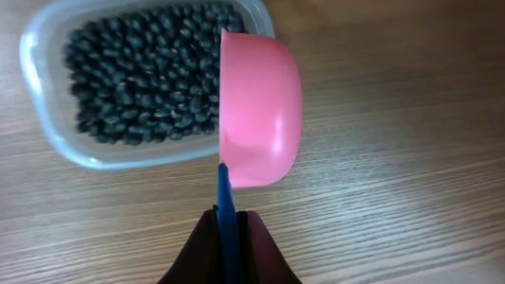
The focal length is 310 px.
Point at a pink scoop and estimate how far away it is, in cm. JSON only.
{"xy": [261, 96], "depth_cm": 10.8}
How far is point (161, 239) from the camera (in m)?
0.32
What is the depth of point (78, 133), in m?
0.21
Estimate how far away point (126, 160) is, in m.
0.21
